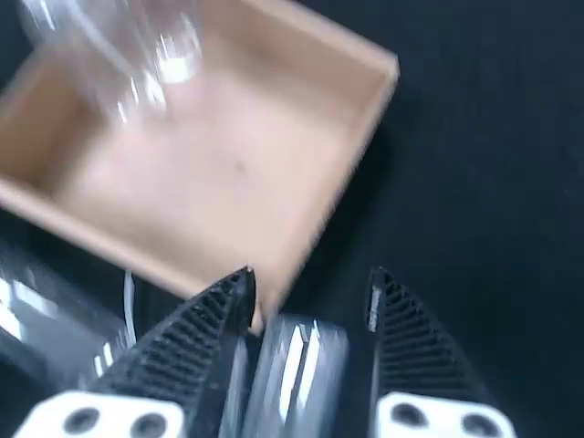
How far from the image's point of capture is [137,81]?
0.24m

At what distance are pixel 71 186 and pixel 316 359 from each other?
0.17 metres

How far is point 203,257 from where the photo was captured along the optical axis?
0.772ft

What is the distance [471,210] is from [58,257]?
24.1 cm

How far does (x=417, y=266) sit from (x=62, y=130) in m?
0.22

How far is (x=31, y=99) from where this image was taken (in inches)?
8.11

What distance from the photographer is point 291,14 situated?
21.6 cm

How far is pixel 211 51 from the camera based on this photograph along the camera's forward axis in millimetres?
254

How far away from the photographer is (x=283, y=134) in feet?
0.81

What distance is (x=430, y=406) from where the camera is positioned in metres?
0.07

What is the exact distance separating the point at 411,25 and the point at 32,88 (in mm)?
222

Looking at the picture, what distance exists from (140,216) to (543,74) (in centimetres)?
26.5

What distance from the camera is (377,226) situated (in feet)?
0.81

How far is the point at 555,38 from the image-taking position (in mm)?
269

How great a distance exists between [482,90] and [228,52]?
16.0cm

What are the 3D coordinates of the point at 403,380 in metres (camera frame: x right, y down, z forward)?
(0.024, 0.034, 0.084)

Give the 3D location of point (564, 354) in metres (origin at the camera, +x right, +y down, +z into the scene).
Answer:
(0.163, 0.082, 0.243)

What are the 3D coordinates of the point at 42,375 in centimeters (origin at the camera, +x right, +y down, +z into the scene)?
(-13.1, 8.6, 22.3)
